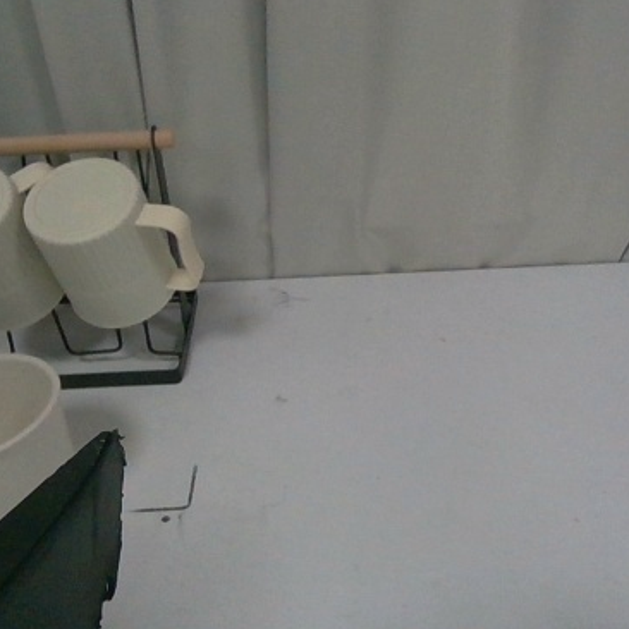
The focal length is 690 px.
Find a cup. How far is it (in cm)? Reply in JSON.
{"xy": [91, 222], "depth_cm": 42.7}
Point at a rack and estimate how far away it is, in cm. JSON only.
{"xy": [141, 145], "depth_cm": 49.4}
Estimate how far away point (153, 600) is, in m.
0.369
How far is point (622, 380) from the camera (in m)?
0.522
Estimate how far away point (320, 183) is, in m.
0.592
